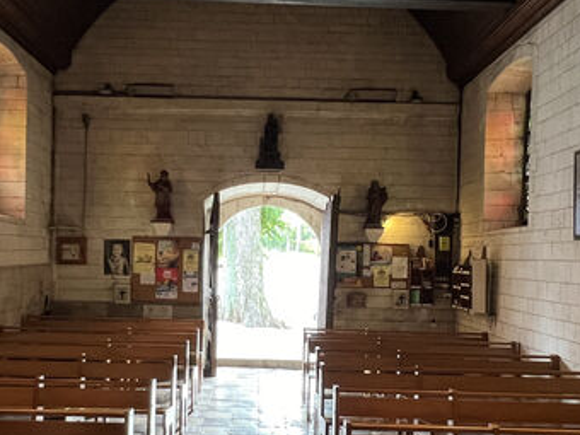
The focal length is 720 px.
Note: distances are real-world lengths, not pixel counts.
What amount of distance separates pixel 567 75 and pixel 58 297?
6792 millimetres

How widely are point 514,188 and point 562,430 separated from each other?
5033 millimetres

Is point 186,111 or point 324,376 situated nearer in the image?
point 324,376

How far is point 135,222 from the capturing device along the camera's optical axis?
9753mm

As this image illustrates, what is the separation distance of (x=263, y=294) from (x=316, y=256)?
5.44 feet

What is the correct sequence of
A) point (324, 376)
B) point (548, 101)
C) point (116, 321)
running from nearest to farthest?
point (324, 376)
point (548, 101)
point (116, 321)

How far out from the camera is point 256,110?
990 centimetres

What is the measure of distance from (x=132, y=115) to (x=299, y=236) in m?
9.08

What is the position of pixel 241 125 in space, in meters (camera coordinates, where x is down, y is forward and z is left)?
(-1.24, 9.97, 0.67)

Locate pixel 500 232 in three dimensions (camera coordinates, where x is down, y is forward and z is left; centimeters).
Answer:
(18, 807, -230)

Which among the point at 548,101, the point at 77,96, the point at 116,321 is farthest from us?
the point at 77,96

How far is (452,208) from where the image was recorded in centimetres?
1004

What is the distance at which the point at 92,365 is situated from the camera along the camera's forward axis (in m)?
5.36

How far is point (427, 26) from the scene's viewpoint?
33.1ft

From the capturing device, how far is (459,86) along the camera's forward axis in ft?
33.1

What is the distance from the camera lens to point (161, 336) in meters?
7.17

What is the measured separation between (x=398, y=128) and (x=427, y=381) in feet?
17.7

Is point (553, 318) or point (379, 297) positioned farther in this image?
point (379, 297)

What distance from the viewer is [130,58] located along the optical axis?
992 centimetres

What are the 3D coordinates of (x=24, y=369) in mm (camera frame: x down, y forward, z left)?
(1141, 5277, 1994)

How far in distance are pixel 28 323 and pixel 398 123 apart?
550cm

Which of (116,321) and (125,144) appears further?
(125,144)

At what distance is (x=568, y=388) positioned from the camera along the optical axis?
17.1 feet
